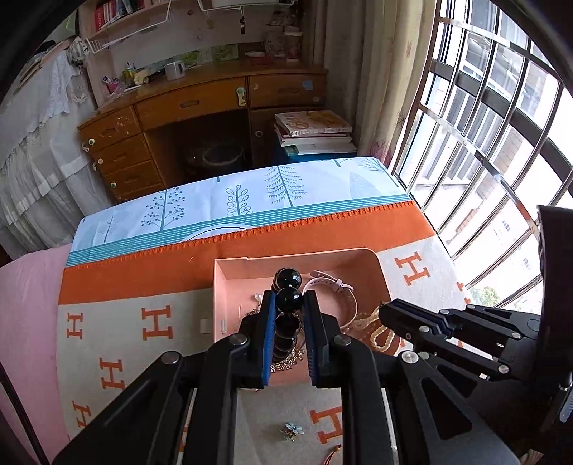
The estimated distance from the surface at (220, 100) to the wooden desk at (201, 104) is 8.5 centimeters.
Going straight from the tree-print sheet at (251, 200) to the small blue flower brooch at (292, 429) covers 31.5 centimeters.
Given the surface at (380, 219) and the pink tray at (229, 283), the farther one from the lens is the surface at (380, 219).
